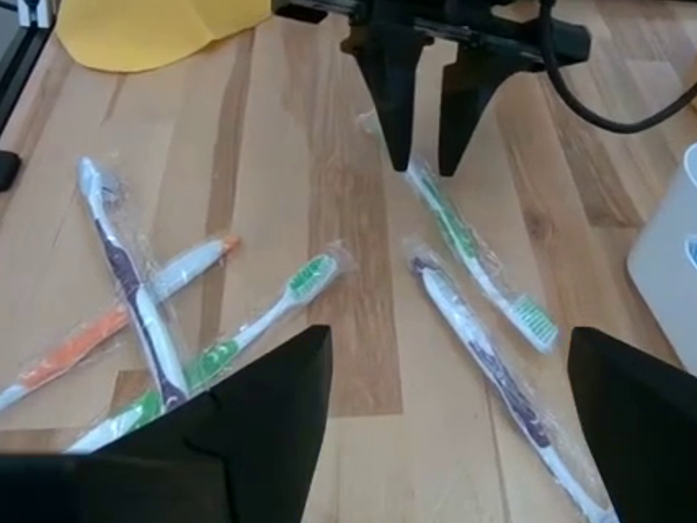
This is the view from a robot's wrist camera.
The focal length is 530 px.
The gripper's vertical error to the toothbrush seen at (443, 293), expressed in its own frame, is 64mm down.
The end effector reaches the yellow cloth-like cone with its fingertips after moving 189mm left, 89mm up and 308mm forward.
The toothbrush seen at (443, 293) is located 180mm from the end effector's fingertips.
